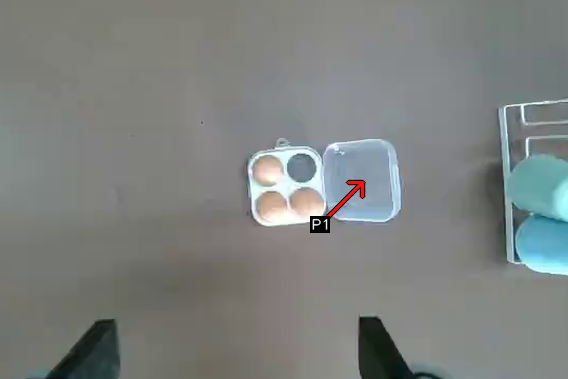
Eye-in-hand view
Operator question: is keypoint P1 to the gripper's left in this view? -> No
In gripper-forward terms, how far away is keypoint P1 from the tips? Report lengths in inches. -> ~15.8 inches
